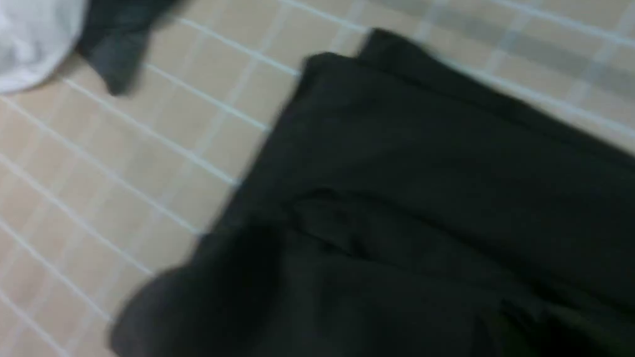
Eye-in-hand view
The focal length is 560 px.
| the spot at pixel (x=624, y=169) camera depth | 262mm |
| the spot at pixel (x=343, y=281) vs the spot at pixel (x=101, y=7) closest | the spot at pixel (x=343, y=281) |
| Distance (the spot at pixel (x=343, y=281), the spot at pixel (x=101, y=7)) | 293mm |
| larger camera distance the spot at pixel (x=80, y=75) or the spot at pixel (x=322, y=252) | the spot at pixel (x=80, y=75) |
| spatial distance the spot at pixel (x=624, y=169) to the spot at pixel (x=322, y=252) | 157mm |
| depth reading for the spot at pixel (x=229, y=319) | 330mm |
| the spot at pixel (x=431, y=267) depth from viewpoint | 291mm |
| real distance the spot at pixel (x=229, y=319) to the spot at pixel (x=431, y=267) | 123mm |
